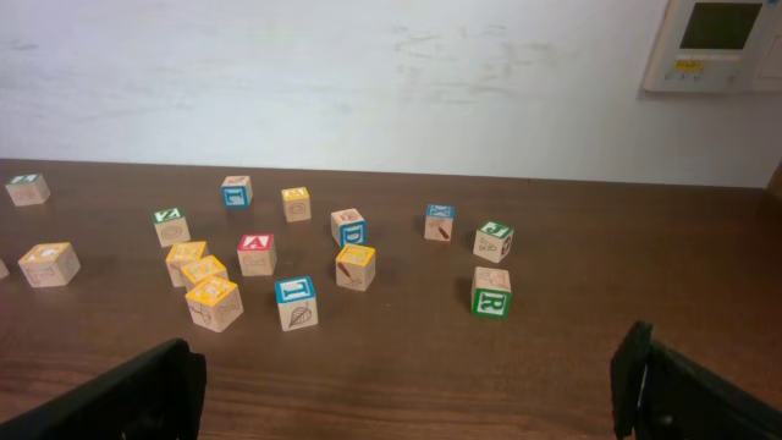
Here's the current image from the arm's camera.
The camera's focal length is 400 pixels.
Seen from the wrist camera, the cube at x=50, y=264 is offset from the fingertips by 31.2 cm left.
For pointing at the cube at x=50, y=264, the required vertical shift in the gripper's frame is down.
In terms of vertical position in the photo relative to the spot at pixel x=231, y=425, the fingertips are further up.
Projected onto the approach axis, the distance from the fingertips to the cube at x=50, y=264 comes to 23.8 cm.
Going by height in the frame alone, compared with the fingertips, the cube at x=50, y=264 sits higher.
